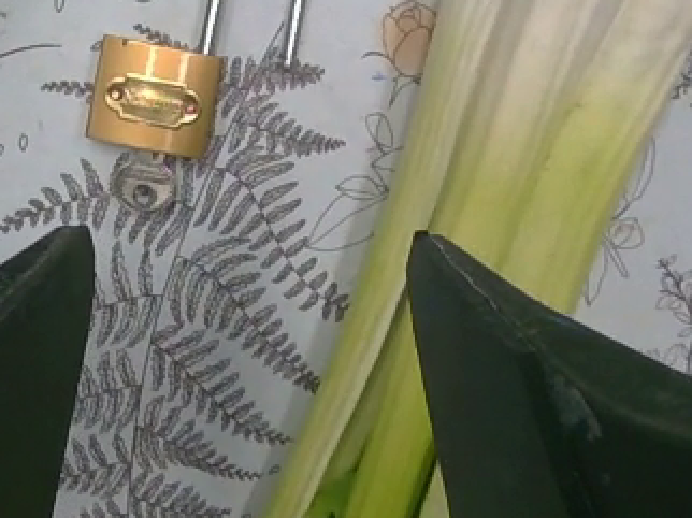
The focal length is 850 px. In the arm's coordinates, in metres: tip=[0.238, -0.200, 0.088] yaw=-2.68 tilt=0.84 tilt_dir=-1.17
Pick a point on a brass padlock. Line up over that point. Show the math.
Brass padlock: pixel (153, 104)
Going straight down, the gripper lands at: (238, 208)
Offset right in the picture ≈ -0.021 m
Offset up in the picture ≈ 0.027 m
Picture right, in the arm's axes = (cos(yaw), sin(yaw)) = (cos(-2.68), sin(-2.68)) = (-0.895, -0.445)
Picture up, in the arm's axes = (-sin(yaw), cos(yaw)) = (0.445, -0.895)
Move = offset right · picture right + offset up · picture up = -0.021 · (-0.895, -0.445) + 0.027 · (0.445, -0.895) = (0.031, -0.015) m
Target = tip + move = (0.238, -0.200) + (0.031, -0.015) = (0.269, -0.215) m
Length of the move = √(0.031² + (-0.015)²) = 0.034 m
Lined up before the move (within 0.02 m)? 0.034 ≥ 0.02, so no
